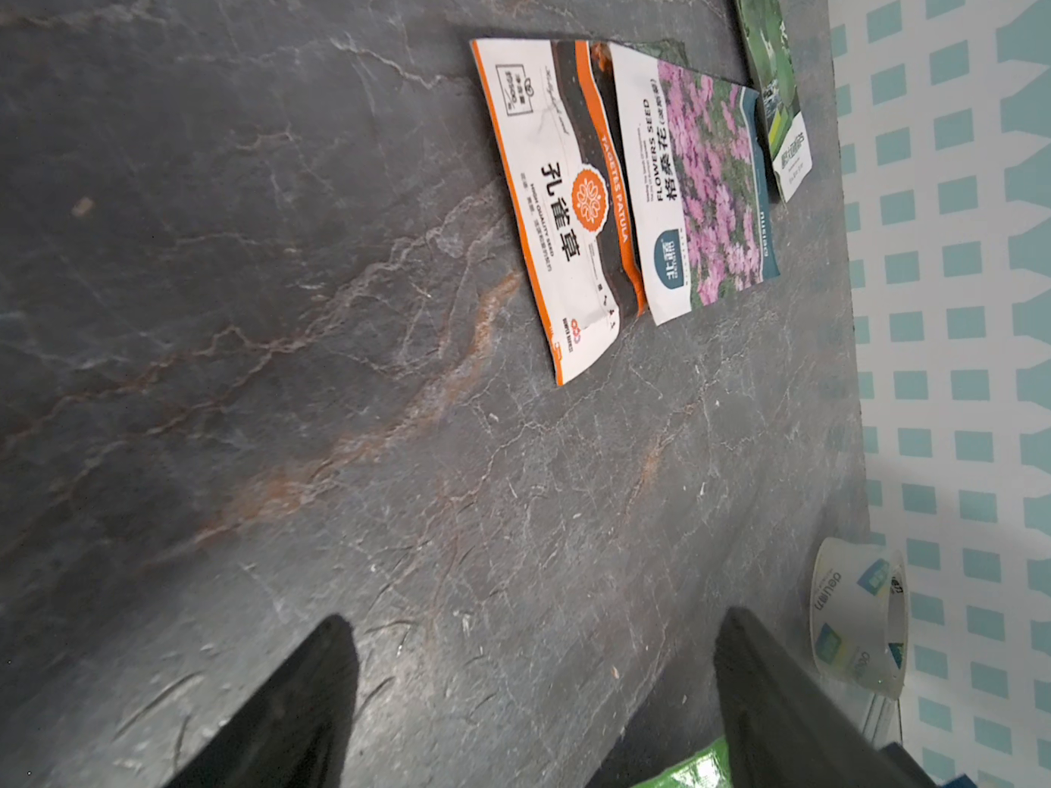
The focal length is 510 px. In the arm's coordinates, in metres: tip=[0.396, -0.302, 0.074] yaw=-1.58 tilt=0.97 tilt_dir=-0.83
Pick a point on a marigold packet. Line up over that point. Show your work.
Marigold packet: pixel (544, 77)
Spot straight below the gripper: (374, 583)
Offset right in the image ≈ 0.055 m
Offset up in the image ≈ 0.156 m
Image right, in the arm's axes = (cos(yaw), sin(yaw)) = (cos(-1.58), sin(-1.58)) = (-0.009, -1.000)
Image up, in the arm's axes = (-sin(yaw), cos(yaw)) = (1.000, -0.009)
Move = offset right · image right + offset up · image up = 0.055 · (-0.009, -1.000) + 0.156 · (1.000, -0.009) = (0.156, -0.056) m
Target = tip + move = (0.396, -0.302) + (0.156, -0.056) = (0.552, -0.358) m
Distance to move = √(0.156² + (-0.056)²) = 0.166 m
Lined up before the move (within 0.02 m)? 0.166 ≥ 0.02, so no
